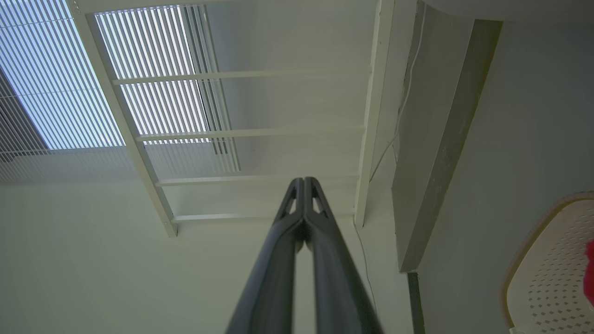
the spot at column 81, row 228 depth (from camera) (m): 1.028
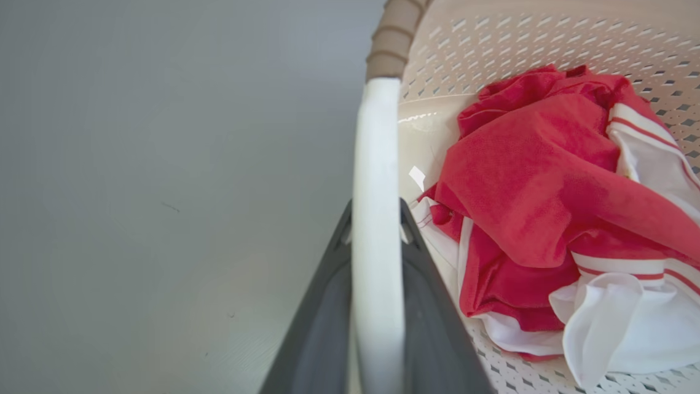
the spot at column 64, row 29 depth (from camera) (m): 0.276
